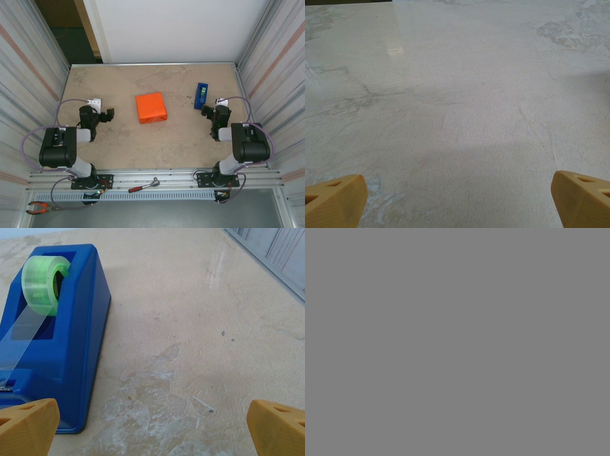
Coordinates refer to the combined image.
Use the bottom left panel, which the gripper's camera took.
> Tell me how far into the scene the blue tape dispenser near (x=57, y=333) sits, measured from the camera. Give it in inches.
4.9 inches or so.
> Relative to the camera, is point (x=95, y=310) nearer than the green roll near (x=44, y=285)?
Nope
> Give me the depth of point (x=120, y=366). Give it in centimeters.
17.0 centimeters.
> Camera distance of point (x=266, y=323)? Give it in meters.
0.195 meters, roughly.
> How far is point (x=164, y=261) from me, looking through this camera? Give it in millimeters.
Looks like 272 millimeters.
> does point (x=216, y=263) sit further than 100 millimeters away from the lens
Yep
